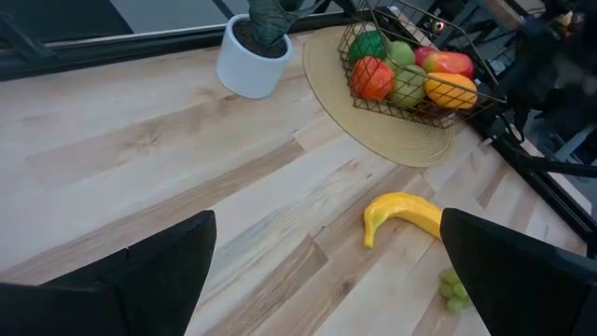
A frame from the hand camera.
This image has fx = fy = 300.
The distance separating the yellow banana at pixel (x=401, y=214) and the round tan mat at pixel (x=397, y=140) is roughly 17.1 cm.
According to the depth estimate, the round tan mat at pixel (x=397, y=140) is 55.4 cm from the camera.
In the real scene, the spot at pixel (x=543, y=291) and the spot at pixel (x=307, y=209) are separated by 33.1 cm, point to point.
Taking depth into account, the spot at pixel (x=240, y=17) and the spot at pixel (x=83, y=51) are 19.4 cm apart.
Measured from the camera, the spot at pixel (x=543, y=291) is 6.6 cm away.
